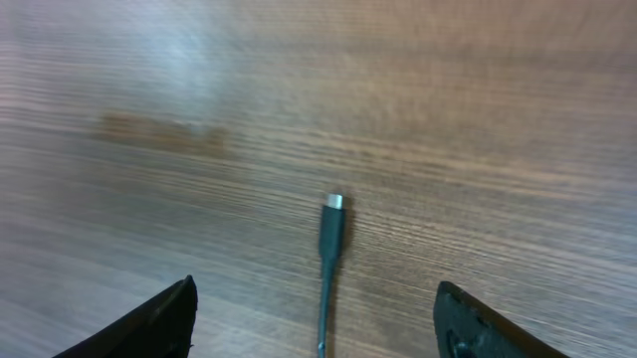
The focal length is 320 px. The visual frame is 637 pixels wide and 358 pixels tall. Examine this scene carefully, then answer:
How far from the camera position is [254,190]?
6.54 inches

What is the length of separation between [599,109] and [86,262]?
0.904ft

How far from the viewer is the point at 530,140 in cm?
13.4

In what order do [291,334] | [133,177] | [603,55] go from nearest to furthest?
[603,55]
[291,334]
[133,177]

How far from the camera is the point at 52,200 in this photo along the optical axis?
7.98 inches

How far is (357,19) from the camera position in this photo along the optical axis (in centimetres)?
15.0

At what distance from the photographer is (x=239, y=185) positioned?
0.168 m

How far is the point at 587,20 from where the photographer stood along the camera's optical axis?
0.416 ft

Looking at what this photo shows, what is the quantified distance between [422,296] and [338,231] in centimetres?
4.8

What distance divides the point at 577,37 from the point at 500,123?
0.142 feet

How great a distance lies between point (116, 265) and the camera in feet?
0.627

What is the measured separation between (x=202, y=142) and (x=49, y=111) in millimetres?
112

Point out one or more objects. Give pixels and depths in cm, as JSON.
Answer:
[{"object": "charger", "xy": [331, 229], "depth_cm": 15.2}]

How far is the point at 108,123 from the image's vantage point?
7.43 inches

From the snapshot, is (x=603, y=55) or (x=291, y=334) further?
(x=291, y=334)

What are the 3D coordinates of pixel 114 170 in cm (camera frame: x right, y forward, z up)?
(-11.8, 18.9, 0.4)

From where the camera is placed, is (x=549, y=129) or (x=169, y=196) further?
(x=169, y=196)

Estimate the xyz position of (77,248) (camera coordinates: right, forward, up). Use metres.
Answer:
(-0.148, 0.199, -0.044)
